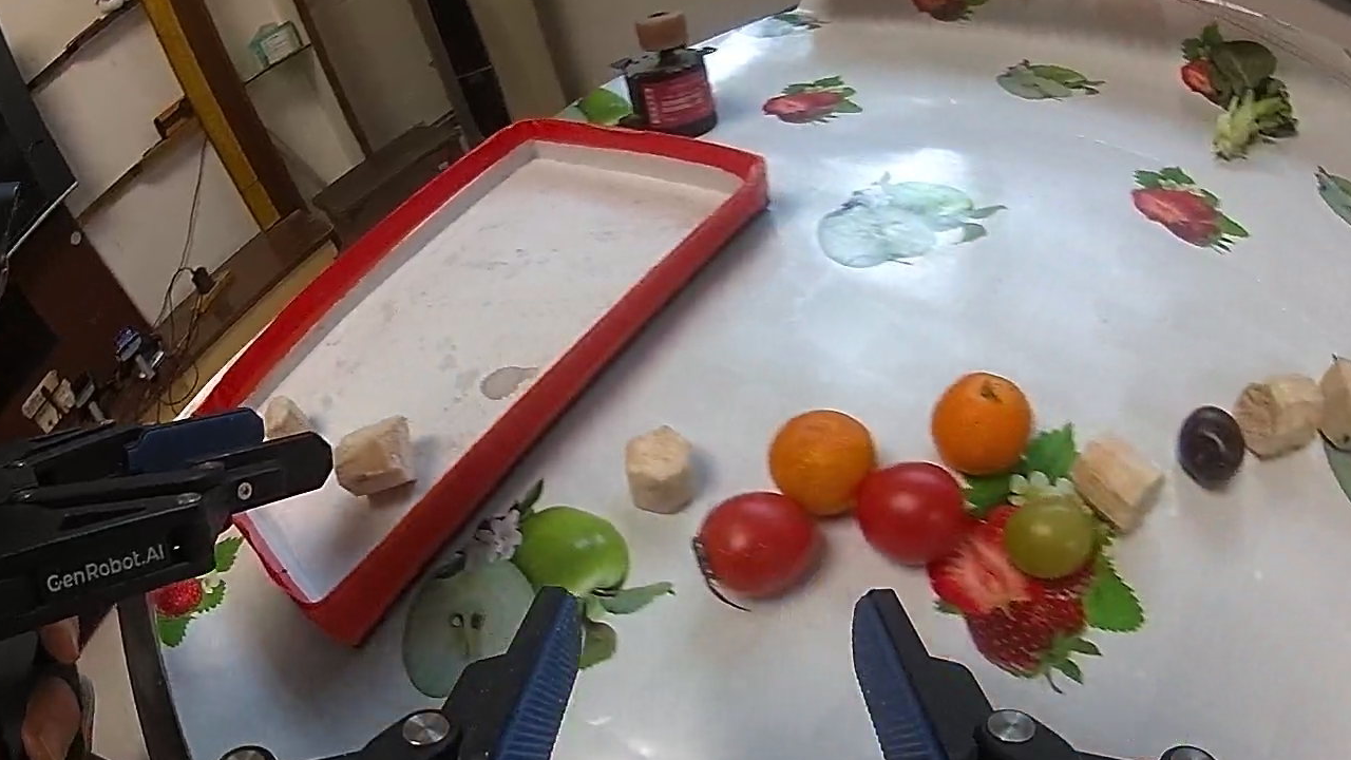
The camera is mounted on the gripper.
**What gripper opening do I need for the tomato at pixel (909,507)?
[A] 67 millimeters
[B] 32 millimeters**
[B]

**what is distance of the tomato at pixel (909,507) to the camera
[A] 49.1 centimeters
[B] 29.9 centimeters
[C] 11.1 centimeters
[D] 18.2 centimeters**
[D]

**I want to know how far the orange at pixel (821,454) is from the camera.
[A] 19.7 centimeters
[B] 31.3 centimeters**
[A]

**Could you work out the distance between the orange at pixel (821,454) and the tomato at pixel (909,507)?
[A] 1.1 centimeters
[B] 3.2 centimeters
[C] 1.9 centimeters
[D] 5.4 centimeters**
[B]

